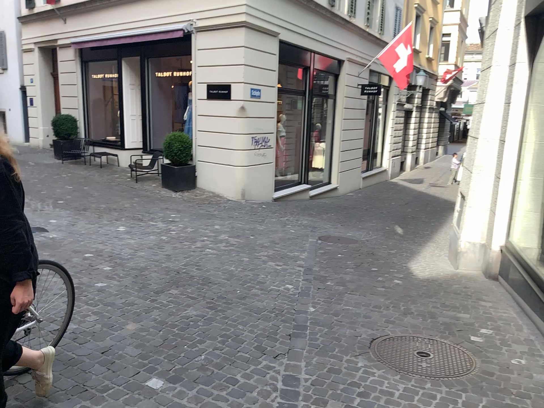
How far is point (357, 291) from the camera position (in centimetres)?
475

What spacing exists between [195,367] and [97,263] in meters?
2.44

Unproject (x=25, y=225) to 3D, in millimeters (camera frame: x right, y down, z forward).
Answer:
(-991, 86, 1852)

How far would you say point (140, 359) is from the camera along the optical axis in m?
2.94

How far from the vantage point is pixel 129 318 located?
357 cm

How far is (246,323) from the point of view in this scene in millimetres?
3719

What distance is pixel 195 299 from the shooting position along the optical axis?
4133mm

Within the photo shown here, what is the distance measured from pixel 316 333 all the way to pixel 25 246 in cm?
241

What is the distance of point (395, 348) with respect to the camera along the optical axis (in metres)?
3.40

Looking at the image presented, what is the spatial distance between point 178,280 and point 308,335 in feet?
5.38

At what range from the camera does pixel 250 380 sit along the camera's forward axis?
9.20 ft

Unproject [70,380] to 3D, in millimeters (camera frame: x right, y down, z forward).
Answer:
(-1146, 1023, 2625)

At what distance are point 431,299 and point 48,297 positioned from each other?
11.8 ft

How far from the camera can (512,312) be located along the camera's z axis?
4.23 meters

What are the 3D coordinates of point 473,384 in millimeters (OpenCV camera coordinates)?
(1315, 1149, 2881)

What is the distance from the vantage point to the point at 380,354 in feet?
10.8
